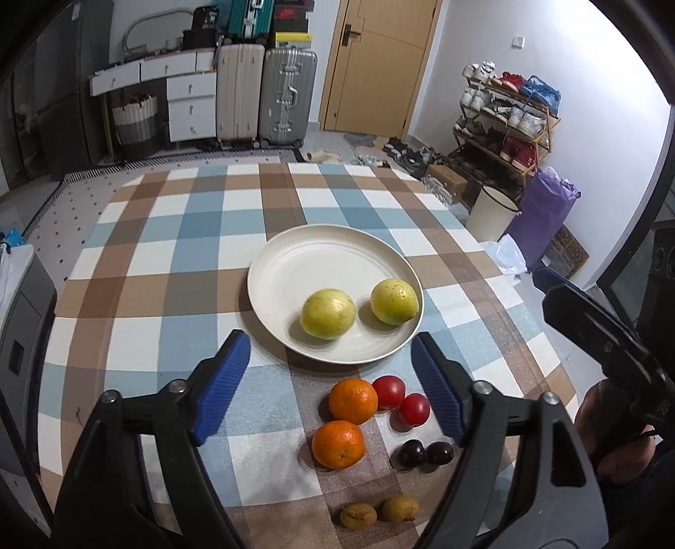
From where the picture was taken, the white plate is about 0.322 metres away.
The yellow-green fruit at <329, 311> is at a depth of 0.224 metres.
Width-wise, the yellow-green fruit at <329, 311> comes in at 0.048 metres.
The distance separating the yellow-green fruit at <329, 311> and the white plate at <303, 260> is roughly 0.114 metres.
